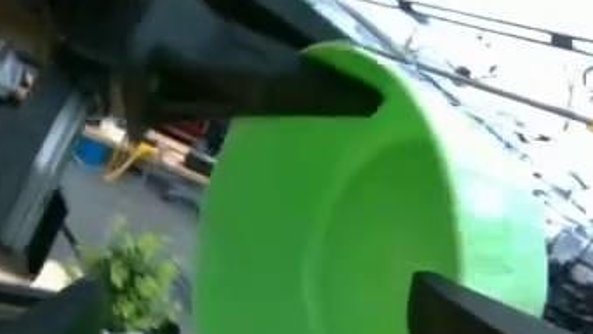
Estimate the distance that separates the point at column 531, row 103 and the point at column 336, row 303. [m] Roughly 4.507m in a straight line.
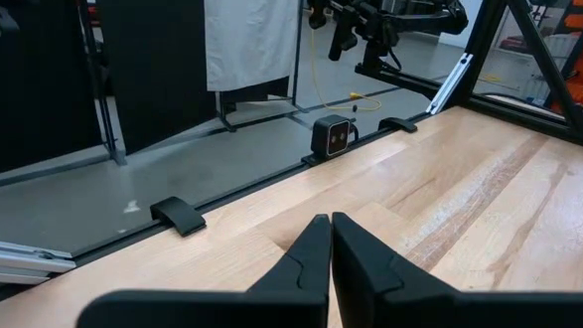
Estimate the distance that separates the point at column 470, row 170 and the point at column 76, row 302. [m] Roughly 0.463m in a straight line.
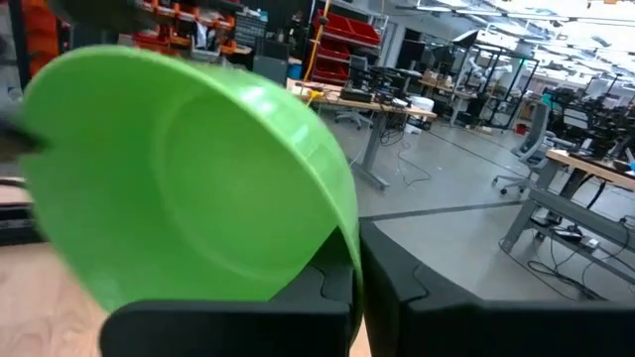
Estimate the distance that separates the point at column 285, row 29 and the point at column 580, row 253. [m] Roughly 3.814m in a straight line.
